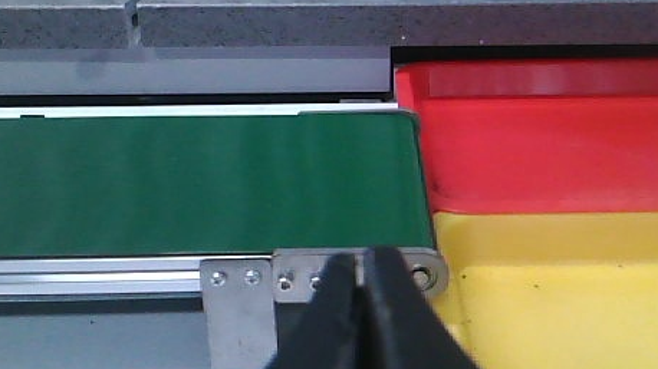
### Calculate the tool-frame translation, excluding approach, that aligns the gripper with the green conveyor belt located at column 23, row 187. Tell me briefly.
You'd move 185 mm left and 102 mm down.

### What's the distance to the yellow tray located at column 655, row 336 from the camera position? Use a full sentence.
The distance between the lens and the yellow tray located at column 655, row 336 is 368 mm.

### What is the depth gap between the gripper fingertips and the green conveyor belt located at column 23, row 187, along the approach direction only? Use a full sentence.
Along the gripper's pointing direction, the green conveyor belt located at column 23, row 187 lies ahead of the fingertips by 246 mm.

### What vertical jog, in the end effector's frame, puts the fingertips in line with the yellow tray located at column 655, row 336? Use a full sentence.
Relative to where the jaws point in the wrist view, the yellow tray located at column 655, row 336 is 166 mm down.

